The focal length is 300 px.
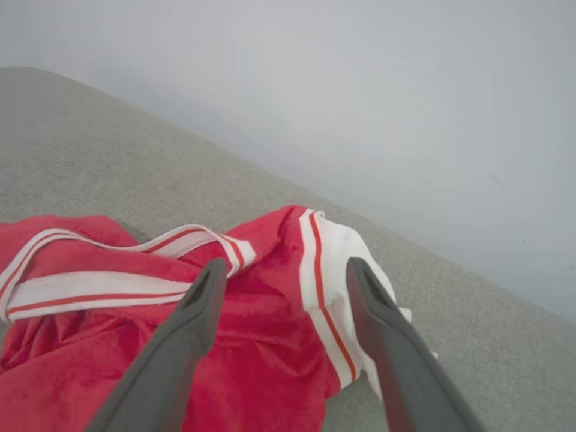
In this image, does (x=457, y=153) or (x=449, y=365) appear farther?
(x=457, y=153)

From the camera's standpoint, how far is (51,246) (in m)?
0.176

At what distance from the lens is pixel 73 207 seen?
266 mm

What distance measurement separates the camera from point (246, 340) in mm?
182

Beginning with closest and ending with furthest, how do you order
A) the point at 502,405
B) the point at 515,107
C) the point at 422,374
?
the point at 422,374 → the point at 502,405 → the point at 515,107

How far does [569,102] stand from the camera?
11.18 inches

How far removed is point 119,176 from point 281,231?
20.5 cm

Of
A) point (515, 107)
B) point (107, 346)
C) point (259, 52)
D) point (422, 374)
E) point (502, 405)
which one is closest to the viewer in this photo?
point (422, 374)

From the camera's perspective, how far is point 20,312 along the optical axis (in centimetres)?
16.4

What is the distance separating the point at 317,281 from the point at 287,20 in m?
0.307

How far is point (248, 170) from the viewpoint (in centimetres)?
34.3

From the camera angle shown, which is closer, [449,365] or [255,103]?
[449,365]

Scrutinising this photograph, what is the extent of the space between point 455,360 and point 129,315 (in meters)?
0.236

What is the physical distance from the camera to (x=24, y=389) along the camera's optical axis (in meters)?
0.148

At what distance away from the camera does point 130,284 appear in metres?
0.171

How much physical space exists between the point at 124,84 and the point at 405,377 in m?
0.602

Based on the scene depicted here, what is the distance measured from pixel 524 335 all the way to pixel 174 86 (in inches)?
21.21

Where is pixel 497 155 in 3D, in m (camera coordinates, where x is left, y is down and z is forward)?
(-0.240, -0.070, 0.343)

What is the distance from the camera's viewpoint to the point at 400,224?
46.1 centimetres

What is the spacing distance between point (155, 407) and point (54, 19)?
67.3 cm

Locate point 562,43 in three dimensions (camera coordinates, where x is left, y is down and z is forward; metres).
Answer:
(-0.243, -0.153, 0.257)

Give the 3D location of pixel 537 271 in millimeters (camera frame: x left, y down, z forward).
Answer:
(-351, 78, 420)

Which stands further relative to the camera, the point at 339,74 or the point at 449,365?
the point at 339,74
